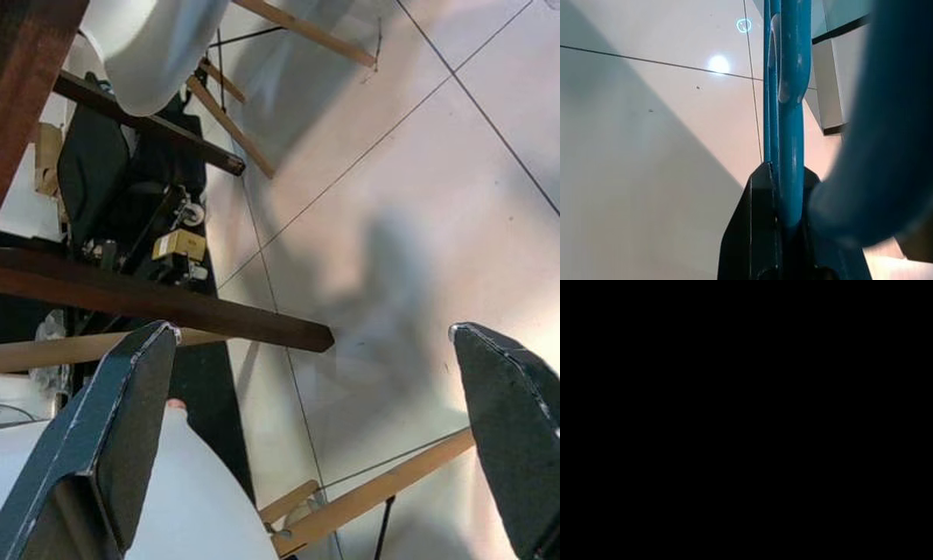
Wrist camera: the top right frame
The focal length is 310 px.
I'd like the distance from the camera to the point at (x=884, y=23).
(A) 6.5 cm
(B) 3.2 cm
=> (A) 6.5 cm
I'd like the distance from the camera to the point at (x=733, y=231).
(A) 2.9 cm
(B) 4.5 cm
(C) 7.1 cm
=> (C) 7.1 cm
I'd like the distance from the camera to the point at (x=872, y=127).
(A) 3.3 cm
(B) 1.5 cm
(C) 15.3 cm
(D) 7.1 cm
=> (D) 7.1 cm
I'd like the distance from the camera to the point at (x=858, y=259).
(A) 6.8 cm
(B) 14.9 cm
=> (A) 6.8 cm
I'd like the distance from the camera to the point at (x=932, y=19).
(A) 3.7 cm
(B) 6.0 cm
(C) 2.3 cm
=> (B) 6.0 cm
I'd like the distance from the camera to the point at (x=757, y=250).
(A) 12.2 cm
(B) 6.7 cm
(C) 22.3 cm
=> (B) 6.7 cm
